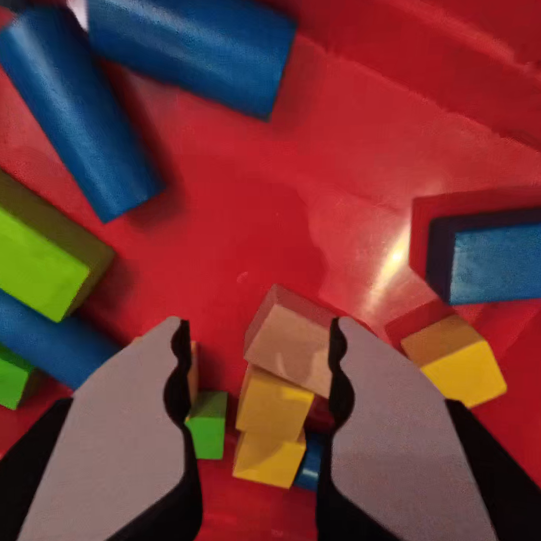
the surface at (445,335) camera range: 6.9 in
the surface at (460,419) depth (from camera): 3.2 in
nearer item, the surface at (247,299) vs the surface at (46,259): The surface at (46,259)
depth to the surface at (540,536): 2.2 in
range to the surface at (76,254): 6.2 in
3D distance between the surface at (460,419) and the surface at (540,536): 1.1 in
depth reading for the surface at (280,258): 7.3 in
